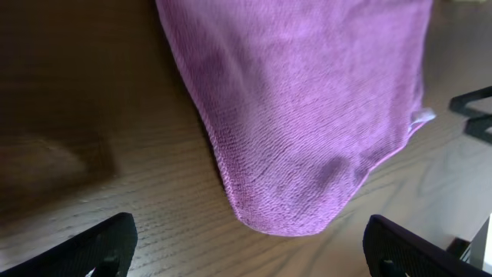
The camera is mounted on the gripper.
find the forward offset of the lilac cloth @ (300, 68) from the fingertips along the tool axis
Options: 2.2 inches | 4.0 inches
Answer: 4.0 inches
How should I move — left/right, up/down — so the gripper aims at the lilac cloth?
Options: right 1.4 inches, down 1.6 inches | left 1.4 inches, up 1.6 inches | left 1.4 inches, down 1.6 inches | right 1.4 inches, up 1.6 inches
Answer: right 1.4 inches, up 1.6 inches
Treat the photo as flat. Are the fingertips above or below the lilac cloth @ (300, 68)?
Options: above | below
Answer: below
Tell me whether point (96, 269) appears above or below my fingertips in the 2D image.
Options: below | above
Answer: below
